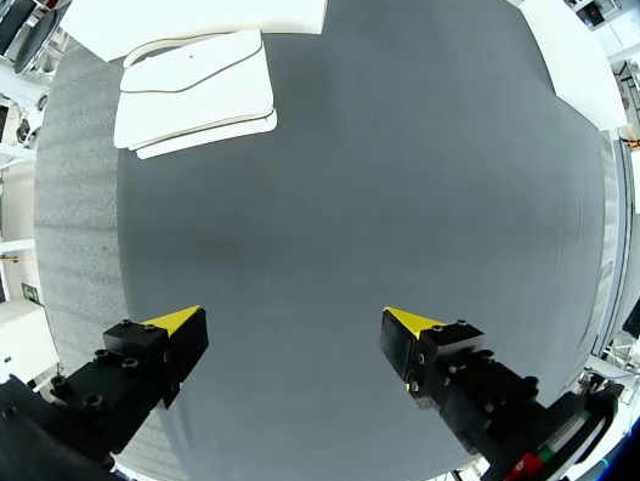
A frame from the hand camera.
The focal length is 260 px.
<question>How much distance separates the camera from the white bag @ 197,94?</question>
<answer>223 mm</answer>
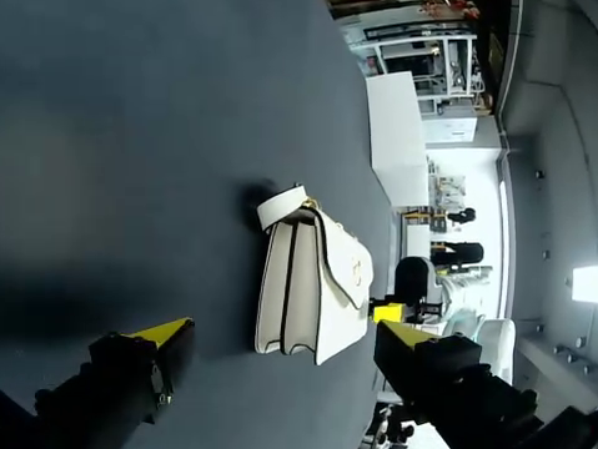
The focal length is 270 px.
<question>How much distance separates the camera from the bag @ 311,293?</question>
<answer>211 mm</answer>
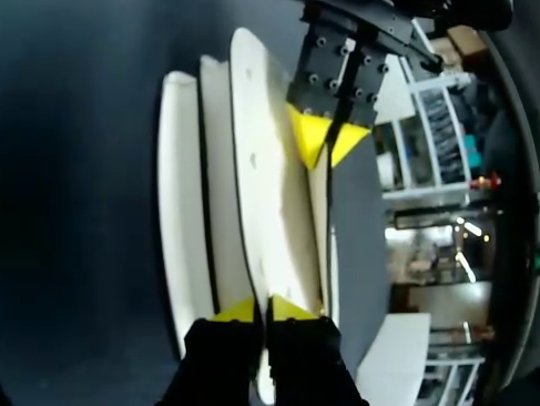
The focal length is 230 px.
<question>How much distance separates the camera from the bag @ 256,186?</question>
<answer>113 mm</answer>
